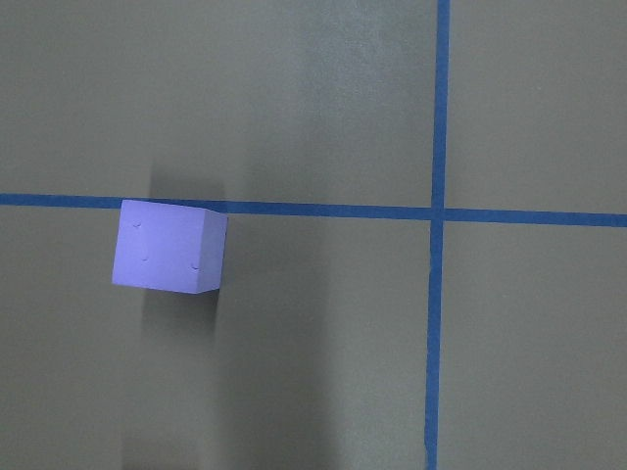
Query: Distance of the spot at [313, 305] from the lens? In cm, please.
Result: About 36.6 cm
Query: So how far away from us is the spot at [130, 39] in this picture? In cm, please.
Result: About 39.0 cm
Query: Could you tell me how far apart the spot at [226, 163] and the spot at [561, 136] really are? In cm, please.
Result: About 27.3 cm
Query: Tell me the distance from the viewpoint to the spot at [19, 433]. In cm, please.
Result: About 37.5 cm
